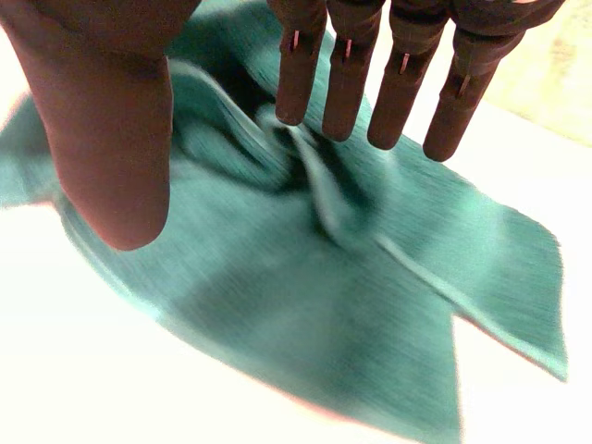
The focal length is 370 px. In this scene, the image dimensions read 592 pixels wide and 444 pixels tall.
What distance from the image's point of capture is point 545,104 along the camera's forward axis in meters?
0.582

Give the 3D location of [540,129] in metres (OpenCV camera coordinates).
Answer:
(0.394, -0.143, 0.574)

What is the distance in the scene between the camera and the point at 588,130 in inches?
21.61

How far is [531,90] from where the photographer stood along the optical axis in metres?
0.590

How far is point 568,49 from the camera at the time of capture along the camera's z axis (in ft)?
1.768

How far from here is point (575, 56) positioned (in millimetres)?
536

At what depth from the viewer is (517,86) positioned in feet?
1.981

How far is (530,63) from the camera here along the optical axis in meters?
0.580

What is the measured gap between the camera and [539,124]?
23.27 inches

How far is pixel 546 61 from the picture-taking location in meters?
0.563
